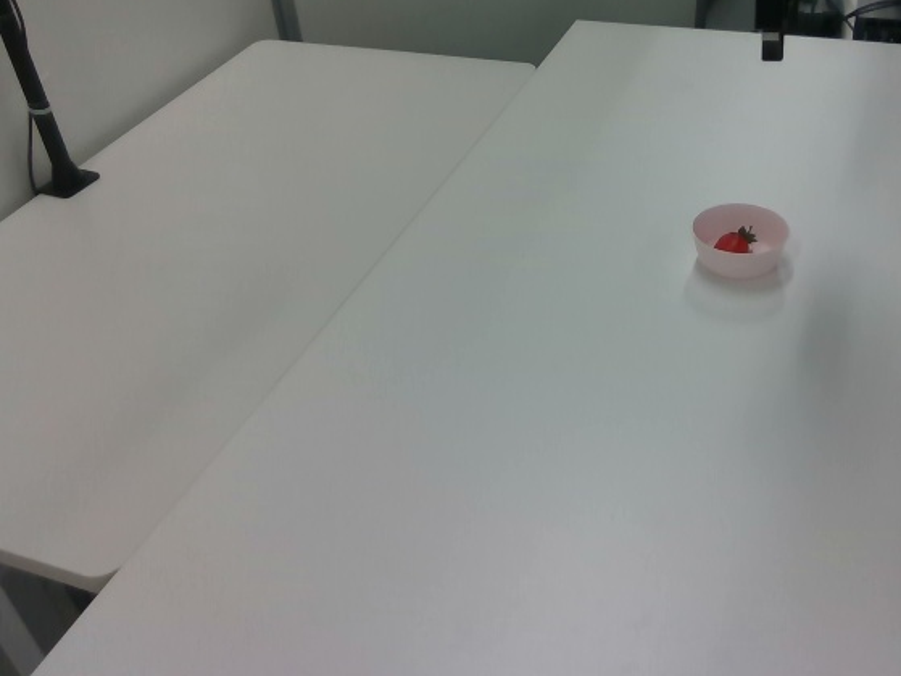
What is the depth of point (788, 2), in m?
0.990
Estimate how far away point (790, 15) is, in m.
1.086
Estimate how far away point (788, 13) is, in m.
1.086
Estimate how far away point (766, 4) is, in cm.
97.0
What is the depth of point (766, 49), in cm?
101.5
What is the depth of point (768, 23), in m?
0.980
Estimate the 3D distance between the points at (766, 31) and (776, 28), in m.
0.022
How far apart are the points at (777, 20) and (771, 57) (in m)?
0.053
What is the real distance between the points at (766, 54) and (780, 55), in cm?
1.6
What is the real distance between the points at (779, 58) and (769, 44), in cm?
2.2
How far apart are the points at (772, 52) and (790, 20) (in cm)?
9.8
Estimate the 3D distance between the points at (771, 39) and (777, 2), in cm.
5.0
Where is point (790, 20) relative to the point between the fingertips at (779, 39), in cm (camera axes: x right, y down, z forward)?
2.0, -2.8, 2.7
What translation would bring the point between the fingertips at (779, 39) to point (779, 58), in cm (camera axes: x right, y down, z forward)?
-1.0, 3.0, -3.8
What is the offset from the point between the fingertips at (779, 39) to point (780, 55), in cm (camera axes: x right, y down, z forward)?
-0.9, 2.7, -4.1
